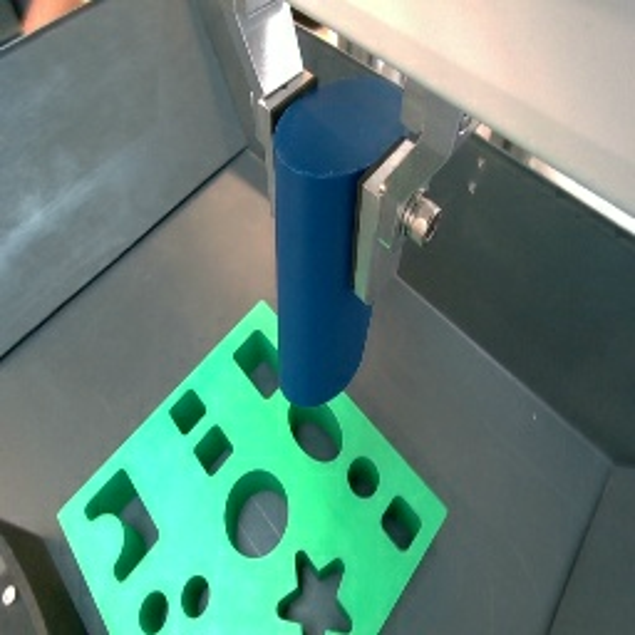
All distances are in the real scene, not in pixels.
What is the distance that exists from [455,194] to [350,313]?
0.262 meters

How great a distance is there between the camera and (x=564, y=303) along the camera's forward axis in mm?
335

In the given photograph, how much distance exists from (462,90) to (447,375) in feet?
1.218

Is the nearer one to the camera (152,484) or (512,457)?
(152,484)

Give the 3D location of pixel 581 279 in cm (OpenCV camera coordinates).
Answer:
(22.3, -2.4, 31.5)

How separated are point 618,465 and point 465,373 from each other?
0.150m

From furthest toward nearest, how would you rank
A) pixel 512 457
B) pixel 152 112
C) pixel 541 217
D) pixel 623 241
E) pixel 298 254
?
pixel 152 112, pixel 512 457, pixel 541 217, pixel 623 241, pixel 298 254

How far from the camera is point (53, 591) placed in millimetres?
307

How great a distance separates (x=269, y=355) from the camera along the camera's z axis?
0.403 meters

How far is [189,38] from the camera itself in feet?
1.566

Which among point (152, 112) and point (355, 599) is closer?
point (355, 599)

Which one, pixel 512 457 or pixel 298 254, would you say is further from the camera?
pixel 512 457

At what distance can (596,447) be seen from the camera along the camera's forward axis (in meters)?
0.376

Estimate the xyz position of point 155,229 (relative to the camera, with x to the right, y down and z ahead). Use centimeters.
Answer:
(-20.7, -8.8, 51.3)

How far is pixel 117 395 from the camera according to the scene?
0.413 m

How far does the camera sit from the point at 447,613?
0.322m

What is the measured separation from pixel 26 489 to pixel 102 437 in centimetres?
7.5

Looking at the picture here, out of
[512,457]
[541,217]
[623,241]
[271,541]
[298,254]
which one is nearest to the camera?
[298,254]

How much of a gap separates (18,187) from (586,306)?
546mm

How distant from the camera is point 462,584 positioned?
33.1 cm

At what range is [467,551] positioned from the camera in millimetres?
342

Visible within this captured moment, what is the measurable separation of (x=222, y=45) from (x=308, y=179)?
462mm

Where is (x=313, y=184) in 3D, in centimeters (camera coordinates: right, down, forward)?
(0.1, -2.8, 10.9)
